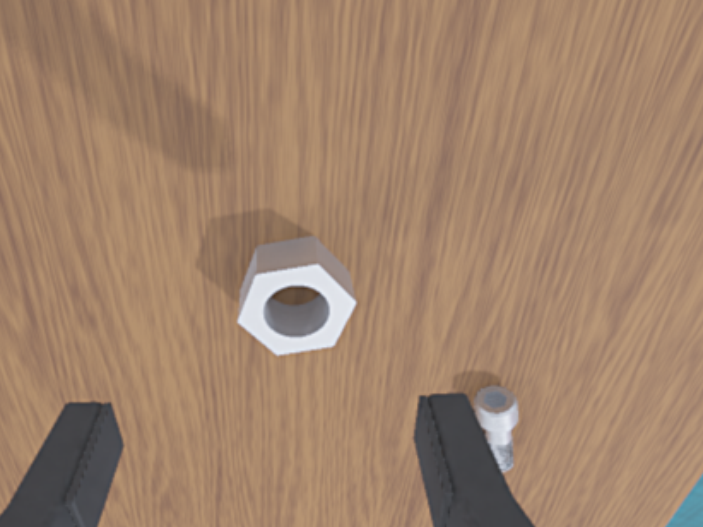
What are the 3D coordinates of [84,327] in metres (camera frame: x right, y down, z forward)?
(-0.093, 0.022, 0.179)

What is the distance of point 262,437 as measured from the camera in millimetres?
220

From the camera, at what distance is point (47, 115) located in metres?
0.139

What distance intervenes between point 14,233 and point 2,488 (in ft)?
0.438

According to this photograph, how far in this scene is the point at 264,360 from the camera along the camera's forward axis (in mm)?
197

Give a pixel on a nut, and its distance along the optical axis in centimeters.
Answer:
(296, 319), 17.9 centimeters

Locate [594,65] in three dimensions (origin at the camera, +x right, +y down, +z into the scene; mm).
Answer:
(64, -53, 153)

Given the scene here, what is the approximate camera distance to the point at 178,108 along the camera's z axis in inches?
5.64

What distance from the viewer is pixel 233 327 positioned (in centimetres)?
18.7

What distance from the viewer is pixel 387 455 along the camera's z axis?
0.236m

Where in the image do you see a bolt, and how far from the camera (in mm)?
(498, 421), 207 mm

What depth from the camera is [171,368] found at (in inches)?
7.64

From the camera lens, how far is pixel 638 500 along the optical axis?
27.5 cm
